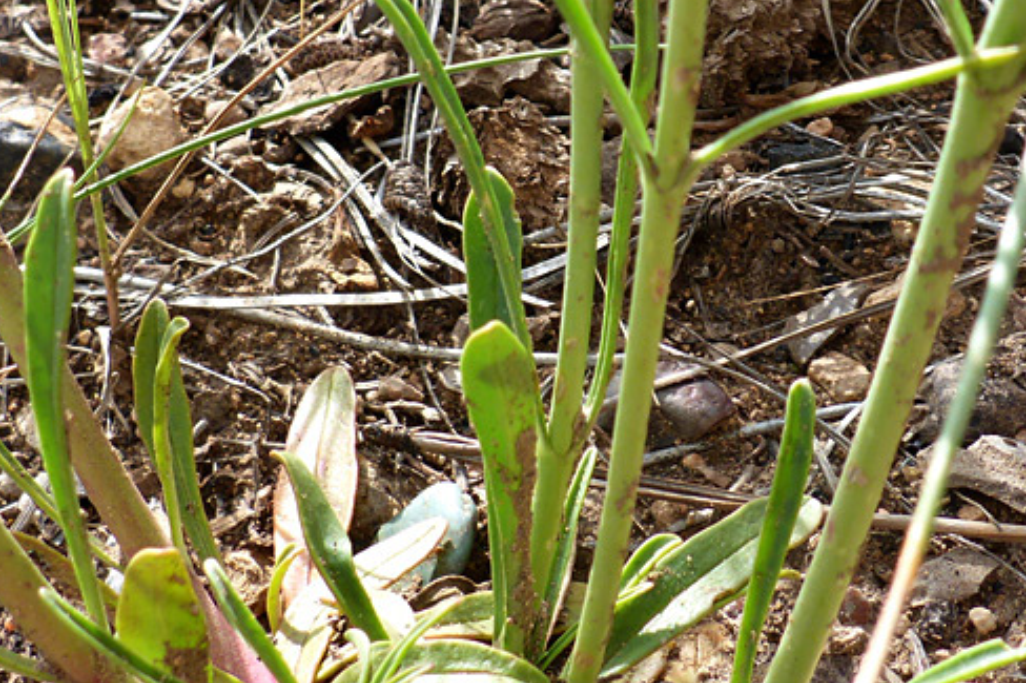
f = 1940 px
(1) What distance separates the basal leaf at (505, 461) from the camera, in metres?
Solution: about 0.195 m
